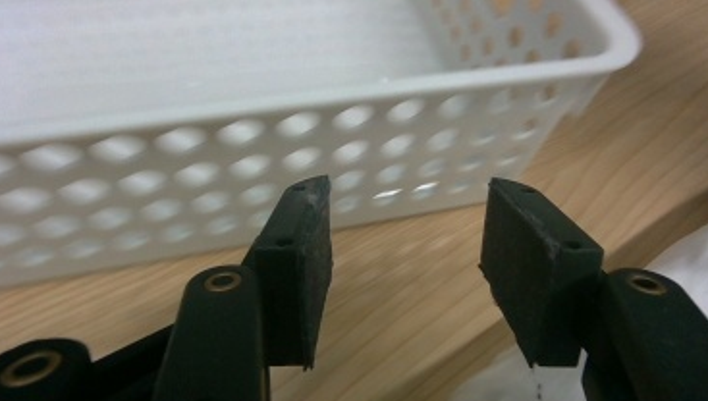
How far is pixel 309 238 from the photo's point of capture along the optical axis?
76mm

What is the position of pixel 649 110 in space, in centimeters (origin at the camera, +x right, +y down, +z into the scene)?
(16.2, -4.9, 22.1)

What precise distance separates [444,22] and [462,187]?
0.384 ft

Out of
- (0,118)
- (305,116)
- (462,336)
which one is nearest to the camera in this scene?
(305,116)

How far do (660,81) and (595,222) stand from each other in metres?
0.12

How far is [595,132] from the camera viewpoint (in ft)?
0.69

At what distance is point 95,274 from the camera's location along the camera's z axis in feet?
0.53

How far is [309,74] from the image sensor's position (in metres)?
0.23

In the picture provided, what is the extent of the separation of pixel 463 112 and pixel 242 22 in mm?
187

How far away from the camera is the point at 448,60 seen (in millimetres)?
232

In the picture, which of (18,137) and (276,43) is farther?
(276,43)

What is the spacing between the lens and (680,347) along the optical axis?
5.2 cm

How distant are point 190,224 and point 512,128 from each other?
11.1 cm

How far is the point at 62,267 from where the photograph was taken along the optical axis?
0.516ft

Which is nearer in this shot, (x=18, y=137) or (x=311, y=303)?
(x=311, y=303)

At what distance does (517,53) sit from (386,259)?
0.10 m

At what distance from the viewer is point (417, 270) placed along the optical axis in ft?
0.55

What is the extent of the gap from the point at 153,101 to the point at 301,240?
0.17 metres

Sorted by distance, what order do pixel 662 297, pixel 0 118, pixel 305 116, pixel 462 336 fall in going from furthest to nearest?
1. pixel 0 118
2. pixel 462 336
3. pixel 305 116
4. pixel 662 297

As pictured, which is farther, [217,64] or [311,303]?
[217,64]

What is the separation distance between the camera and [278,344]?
0.08 m

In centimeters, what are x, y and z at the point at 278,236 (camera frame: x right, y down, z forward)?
(-1.3, 0.6, 7.5)

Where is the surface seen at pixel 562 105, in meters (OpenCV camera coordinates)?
(0.062, -0.028, 0.121)
